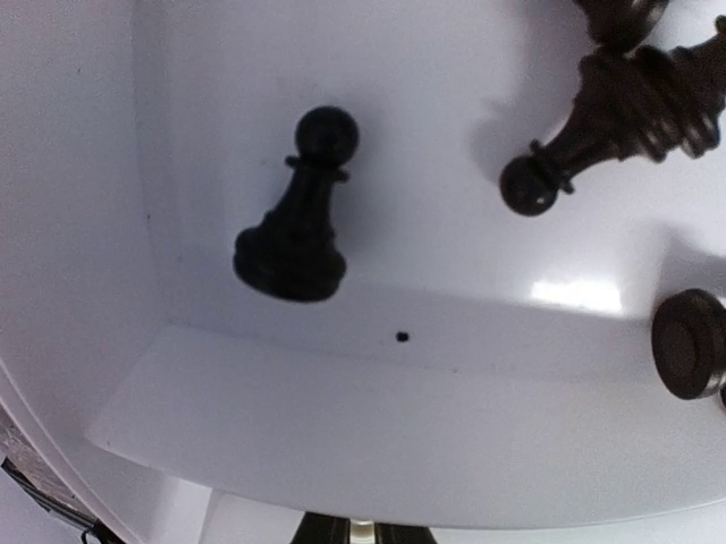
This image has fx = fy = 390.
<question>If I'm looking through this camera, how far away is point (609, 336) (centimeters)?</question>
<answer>I'd say 6.1 cm.</answer>
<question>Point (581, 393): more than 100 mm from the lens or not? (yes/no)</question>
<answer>No.</answer>
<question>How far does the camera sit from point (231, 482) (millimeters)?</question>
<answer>Depth: 48 mm.</answer>
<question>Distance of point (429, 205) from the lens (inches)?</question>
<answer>Somewhere near 2.1 in.</answer>
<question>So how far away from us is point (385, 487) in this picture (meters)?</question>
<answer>Maybe 0.050 m.</answer>
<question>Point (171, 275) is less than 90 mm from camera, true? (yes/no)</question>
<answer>Yes.</answer>
